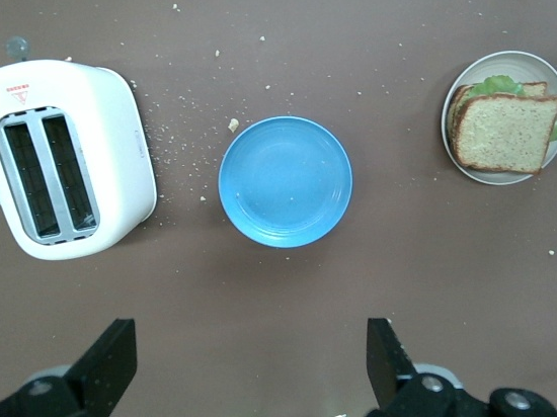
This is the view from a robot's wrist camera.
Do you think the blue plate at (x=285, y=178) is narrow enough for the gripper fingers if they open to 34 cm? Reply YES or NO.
YES
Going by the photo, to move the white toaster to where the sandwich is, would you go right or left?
Right
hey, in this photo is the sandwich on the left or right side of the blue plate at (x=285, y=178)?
Right
